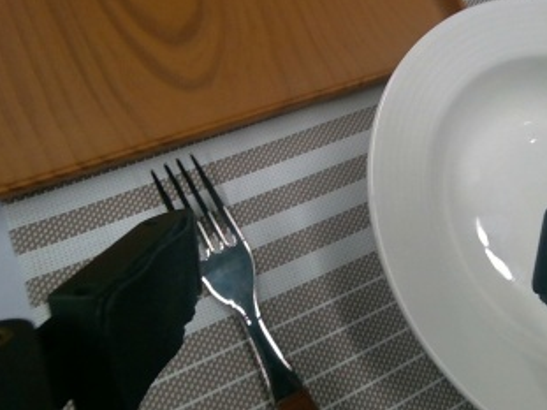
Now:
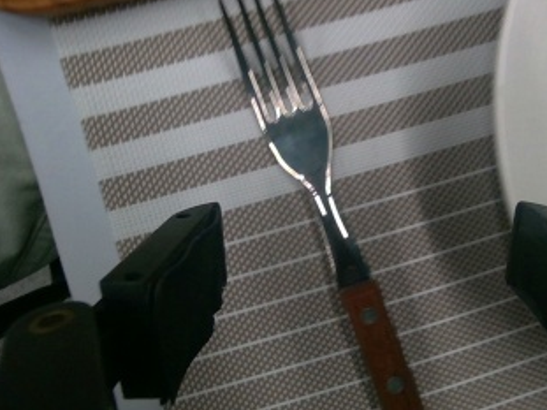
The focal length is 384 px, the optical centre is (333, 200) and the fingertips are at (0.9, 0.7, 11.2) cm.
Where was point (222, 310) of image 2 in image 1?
out of view
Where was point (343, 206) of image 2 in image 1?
[272, 324]
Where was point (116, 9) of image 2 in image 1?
[64, 185]
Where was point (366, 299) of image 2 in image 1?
[301, 408]
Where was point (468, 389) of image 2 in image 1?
out of view
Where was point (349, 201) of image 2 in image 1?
[276, 319]
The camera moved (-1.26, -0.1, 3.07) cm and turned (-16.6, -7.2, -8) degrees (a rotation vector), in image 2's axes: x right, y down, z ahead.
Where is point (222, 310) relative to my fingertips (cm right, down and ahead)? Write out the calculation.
Match in image 1: out of view, so can't triangulate
Depth by eye ~ 14.5 cm
Right of the camera = (x - centre x) * depth / focal length = (222 - 333) * 14.5 / 384 = -4.2 cm
Down from the camera = (y - centre y) * depth / focal length = (310 - 200) * 14.5 / 384 = 4.2 cm
Offset = (right, down, depth) - fingertips = (-4.2, 4.2, 14.5) - (0.9, 0.7, 11.2) = (-5.1, 3.5, 3.3) cm
Between the fingers? no
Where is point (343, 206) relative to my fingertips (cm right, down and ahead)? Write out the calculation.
Match in image 1: (272, 324)
Lens distortion: small
With the camera's turn undone = (272, 324) rotated by (16.6, 7.2, 8) degrees = (314, 202)
Shift in x = 314 - 343 = -29 px
Pixels from centre = 314 - 333 = -19 px
Depth = (focal length * move right - pixels from centre * move ahead) / shift = (384 * (-1.26) - (-19) * 3.07) / (-29) = (-483.84 - (-58.33)) / (-29) = -425.51 / (-29) = 14.7 cm
Right of the camera = (x - centre x) * depth / focal length = (343 - 333) * 14.7 / 384 = 0.4 cm
Down from the camera = (y - centre y) * depth / focal length = (206 - 200) * 14.7 / 384 = 0.2 cm
Offset = (right, down, depth) - fingertips = (0.4, 0.2, 14.7) - (0.9, 0.7, 11.2) = (-0.5, -0.5, 3.5) cm
Between the fingers? no
